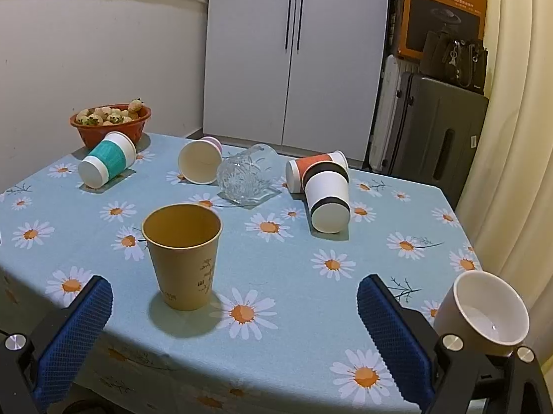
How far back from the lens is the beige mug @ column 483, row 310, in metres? 0.235
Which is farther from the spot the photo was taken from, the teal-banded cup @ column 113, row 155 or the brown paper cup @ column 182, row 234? teal-banded cup
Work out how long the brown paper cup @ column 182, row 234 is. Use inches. 4.0
